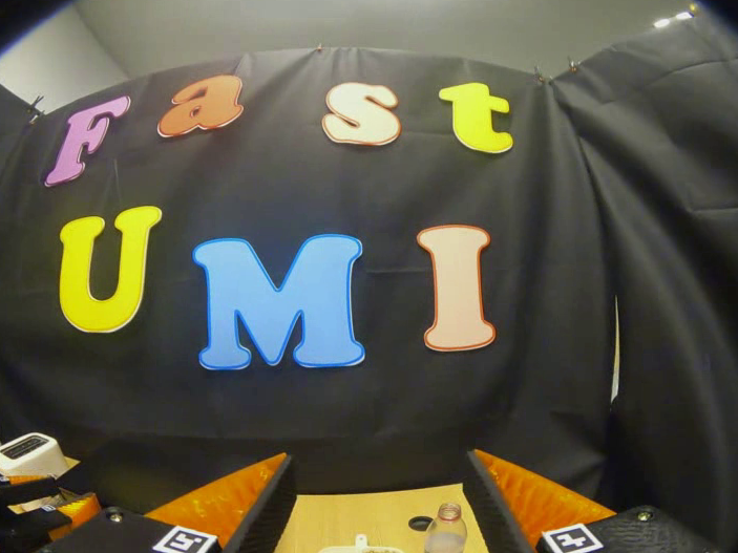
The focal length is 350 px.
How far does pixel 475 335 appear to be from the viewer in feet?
2.254

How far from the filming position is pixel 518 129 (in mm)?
802

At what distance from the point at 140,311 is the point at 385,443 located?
62.9cm

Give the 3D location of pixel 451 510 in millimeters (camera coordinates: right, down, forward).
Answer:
(109, 343, 331)

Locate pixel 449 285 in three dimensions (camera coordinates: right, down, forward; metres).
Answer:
(0.170, 0.021, 0.699)

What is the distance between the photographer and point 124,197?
2.029 feet

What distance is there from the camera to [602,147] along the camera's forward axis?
70.4 cm

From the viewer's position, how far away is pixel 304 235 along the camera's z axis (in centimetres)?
68.2

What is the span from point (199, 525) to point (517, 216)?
82.9 centimetres

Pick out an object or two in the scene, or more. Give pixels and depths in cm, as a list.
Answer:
- small bottle [443,545]: 30.0 cm

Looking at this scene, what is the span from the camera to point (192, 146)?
663 millimetres

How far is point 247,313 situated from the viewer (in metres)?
0.651

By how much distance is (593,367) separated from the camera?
2.148 feet

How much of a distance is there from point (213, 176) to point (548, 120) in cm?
92.7

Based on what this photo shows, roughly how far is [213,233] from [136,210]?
0.213m

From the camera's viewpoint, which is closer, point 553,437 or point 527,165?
point 553,437

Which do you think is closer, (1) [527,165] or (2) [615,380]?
(2) [615,380]
